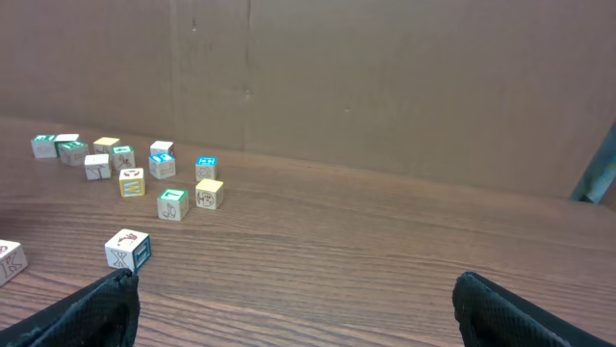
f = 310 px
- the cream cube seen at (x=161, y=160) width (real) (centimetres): 3.9
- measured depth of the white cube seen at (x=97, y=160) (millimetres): 471
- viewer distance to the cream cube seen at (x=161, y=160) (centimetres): 49.7
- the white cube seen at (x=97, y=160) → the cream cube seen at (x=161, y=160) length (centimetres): 8.9
